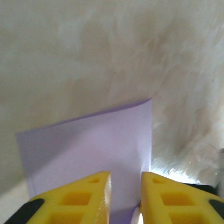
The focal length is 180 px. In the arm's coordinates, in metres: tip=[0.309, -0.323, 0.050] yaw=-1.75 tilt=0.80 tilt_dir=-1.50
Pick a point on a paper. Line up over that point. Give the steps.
Paper: pixel (90, 144)
Going straight down, the gripper lands at: (87, 155)
Offset right in the picture: about 0.003 m
Offset up in the picture: about 0.007 m
Picture right, in the arm's axes = (cos(yaw), sin(yaw)) = (cos(-1.75), sin(-1.75)) = (-0.178, -0.984)
Picture up, in the arm's axes = (-sin(yaw), cos(yaw)) = (0.984, -0.178)
Move = offset right * picture right + offset up * picture up = 0.003 * (-0.178, -0.984) + 0.007 * (0.984, -0.178) = (0.006, -0.004) m
New position = tip + move = (0.309, -0.323) + (0.006, -0.004) = (0.315, -0.327) m
Length of the move = sqrt(0.006^2 + (-0.004)^2) = 0.007 m
Lined up already (within 0.02 m)? 0.007 < 0.02, so yes
